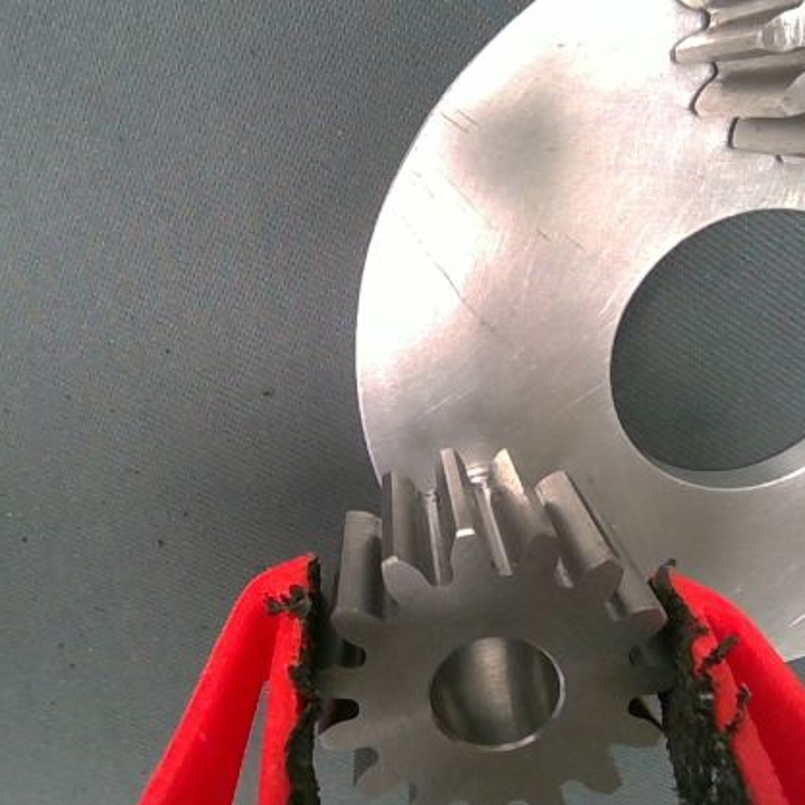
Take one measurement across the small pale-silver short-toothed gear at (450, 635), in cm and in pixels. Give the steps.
True size ≈ 3.9 cm
Opposite edges: (330, 615), (669, 673)
Size in the image = √((669 - 330)² + (673 - 615)²) = 344 px
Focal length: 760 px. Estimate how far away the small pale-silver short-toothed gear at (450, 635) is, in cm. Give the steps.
Distance from the camera = focal length · true size / size in the image = 760 · 3.9 / 344 = 8.6 cm
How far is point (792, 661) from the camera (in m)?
0.164
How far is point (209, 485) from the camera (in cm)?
13.9
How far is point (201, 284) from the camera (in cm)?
12.6
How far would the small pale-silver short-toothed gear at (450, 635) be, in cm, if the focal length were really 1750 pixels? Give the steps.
Distance from the camera = focal length · true size / size in the image = 1750 · 3.9 / 344 = 19.8 cm
